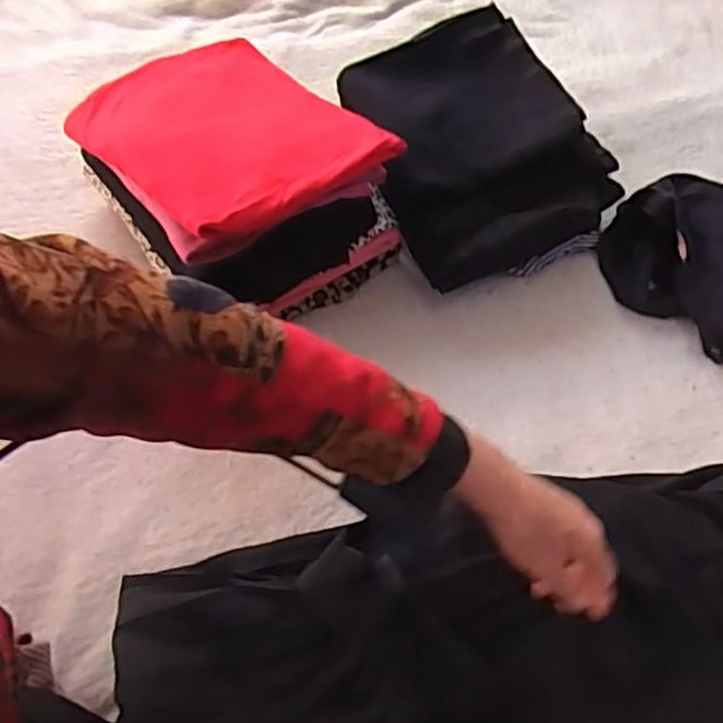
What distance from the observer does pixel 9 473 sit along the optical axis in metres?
0.601

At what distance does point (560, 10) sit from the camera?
0.857 m

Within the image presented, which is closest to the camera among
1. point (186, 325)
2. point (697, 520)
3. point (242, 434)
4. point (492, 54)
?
point (186, 325)

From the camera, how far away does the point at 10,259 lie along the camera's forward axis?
311mm

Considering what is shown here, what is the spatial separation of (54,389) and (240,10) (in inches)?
27.60

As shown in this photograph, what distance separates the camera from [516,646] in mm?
508

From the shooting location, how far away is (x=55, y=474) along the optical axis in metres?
0.603

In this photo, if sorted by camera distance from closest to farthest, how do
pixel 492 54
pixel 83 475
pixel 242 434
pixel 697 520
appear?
pixel 242 434
pixel 697 520
pixel 83 475
pixel 492 54

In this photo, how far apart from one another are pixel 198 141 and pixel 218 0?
417 mm

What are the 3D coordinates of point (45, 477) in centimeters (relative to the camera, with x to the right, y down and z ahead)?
(-26.4, 9.7, 60.2)

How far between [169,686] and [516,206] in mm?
465

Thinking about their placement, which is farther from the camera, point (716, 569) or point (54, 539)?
point (54, 539)

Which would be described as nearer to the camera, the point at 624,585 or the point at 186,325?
the point at 186,325

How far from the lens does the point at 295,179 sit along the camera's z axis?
56.0 centimetres

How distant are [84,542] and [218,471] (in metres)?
0.118

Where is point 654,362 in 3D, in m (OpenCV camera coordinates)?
(0.256, 0.001, 0.629)

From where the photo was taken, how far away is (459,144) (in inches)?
25.25

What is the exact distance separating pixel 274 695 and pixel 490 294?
39.2 centimetres

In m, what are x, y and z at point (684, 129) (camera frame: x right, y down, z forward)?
(0.342, -0.246, 0.764)

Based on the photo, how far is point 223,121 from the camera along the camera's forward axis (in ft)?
1.961

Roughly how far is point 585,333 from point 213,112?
0.378 meters

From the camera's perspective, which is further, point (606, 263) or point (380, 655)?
point (606, 263)

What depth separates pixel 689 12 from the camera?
2.783 feet
